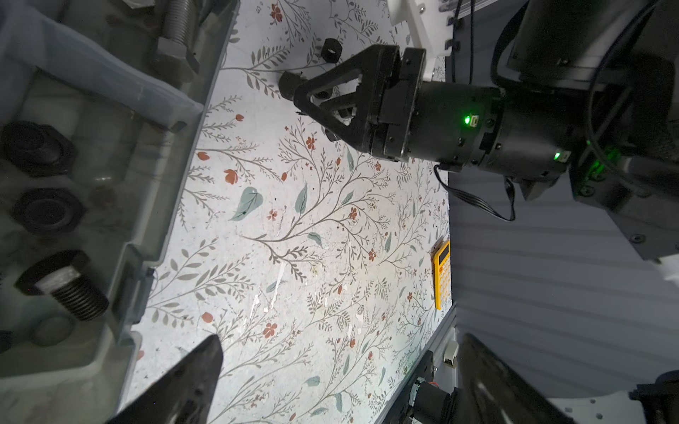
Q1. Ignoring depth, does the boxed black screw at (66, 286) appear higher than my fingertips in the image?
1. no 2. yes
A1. 2.

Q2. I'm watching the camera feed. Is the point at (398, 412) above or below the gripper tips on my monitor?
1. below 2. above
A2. 1.

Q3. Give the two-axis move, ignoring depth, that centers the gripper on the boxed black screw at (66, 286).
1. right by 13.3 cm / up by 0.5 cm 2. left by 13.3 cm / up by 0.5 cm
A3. 2.

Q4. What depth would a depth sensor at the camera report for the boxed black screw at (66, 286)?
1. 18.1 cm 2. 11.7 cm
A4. 2.

